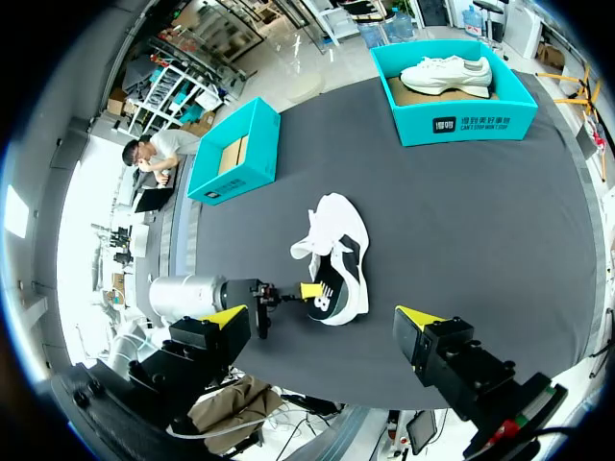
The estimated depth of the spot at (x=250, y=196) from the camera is 67cm.
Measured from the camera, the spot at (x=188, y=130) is 260cm away.
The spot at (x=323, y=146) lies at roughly 56cm from the camera.
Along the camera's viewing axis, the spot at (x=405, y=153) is 44cm out.
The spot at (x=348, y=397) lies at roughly 40cm from the camera.
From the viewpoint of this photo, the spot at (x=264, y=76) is 234cm away.
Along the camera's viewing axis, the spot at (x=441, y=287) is 36cm out.
